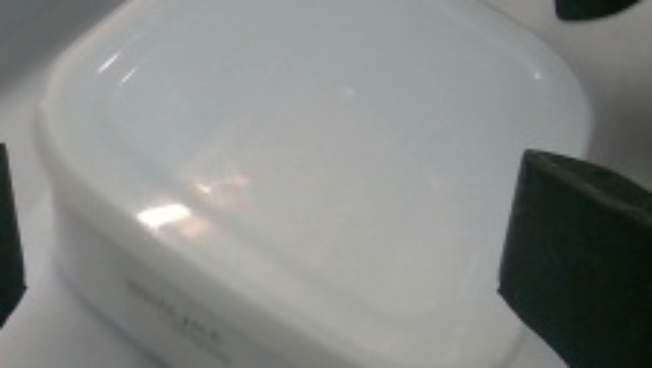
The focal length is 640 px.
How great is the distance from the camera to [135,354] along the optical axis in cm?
16.4

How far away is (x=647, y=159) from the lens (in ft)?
0.945

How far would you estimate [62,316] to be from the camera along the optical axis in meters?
0.164

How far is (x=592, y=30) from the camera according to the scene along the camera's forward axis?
1.109 ft

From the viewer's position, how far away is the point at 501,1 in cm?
33.0

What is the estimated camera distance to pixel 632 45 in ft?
1.118

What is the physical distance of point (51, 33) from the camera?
223 millimetres
